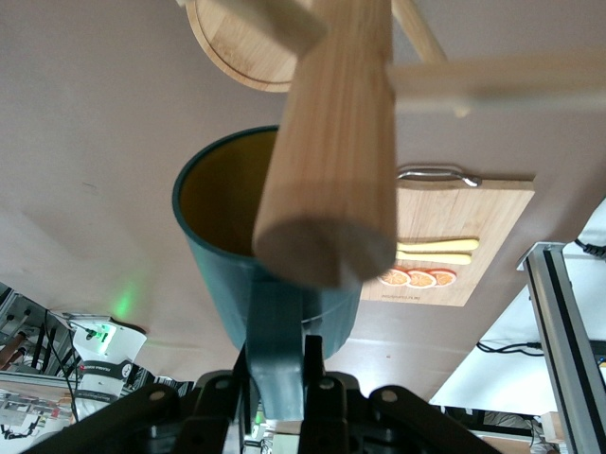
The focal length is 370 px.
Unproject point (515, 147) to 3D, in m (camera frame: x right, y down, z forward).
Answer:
(0.225, -0.090, 0.391)

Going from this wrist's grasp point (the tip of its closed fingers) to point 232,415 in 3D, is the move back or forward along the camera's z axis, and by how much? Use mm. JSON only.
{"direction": "back", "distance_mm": 63}

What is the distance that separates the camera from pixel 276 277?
0.419 feet

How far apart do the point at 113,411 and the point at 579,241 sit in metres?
0.59

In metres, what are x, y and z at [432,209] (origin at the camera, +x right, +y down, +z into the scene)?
(0.161, -0.028, 0.467)

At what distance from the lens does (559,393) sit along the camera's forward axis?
43.3cm

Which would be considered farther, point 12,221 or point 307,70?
point 12,221

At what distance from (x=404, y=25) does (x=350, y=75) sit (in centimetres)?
11.6

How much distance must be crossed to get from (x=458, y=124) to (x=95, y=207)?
0.54 metres

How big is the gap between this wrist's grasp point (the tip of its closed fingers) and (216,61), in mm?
290

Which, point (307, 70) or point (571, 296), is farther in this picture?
point (571, 296)

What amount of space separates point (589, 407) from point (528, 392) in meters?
0.94

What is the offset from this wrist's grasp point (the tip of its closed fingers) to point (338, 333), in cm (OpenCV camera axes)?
(2.5, -1.5, 0.5)

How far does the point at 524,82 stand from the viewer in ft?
0.21

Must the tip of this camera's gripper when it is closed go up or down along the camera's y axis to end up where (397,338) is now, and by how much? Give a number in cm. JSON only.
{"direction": "down", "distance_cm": 20.2}

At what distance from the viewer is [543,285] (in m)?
0.50

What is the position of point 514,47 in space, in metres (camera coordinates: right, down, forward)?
(0.177, -0.156, 0.308)

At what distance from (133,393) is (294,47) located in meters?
0.11

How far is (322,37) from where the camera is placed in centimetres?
8.0

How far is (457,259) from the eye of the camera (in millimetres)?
543

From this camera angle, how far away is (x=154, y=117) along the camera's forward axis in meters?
0.42

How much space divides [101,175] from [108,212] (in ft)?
0.31

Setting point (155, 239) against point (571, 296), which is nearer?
point (571, 296)

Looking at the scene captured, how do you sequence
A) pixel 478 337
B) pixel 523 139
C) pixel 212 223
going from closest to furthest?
1. pixel 212 223
2. pixel 523 139
3. pixel 478 337

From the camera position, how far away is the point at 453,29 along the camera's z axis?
30.3 cm

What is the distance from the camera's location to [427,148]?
0.41m

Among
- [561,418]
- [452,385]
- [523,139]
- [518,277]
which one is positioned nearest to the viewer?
[523,139]
